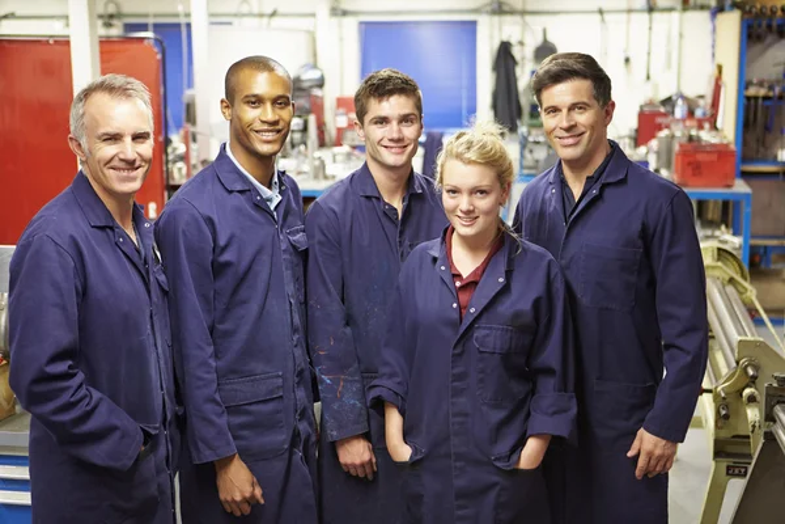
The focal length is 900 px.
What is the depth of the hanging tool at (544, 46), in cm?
916.4
